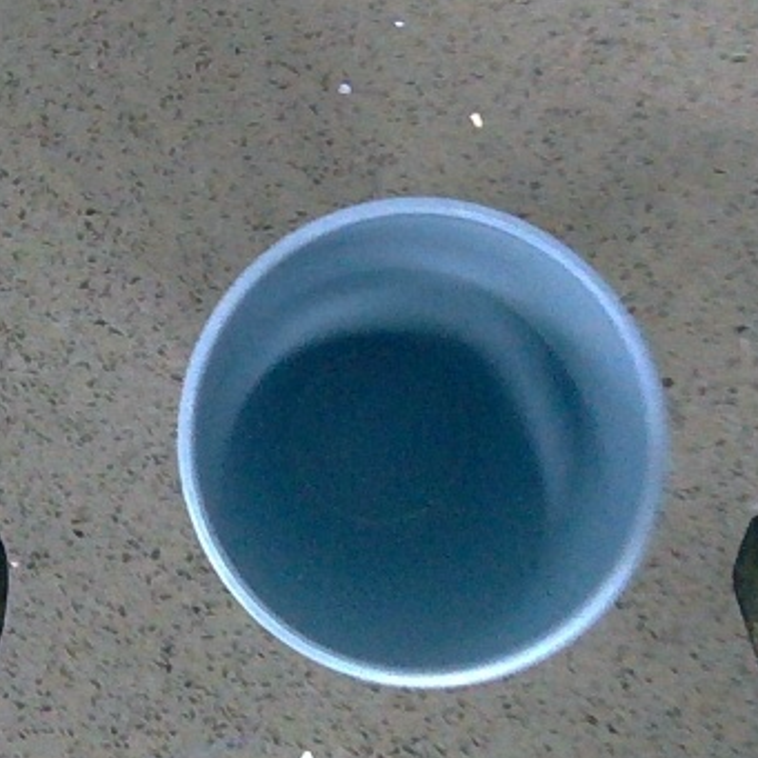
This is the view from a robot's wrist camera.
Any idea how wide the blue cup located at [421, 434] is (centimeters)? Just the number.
7.8
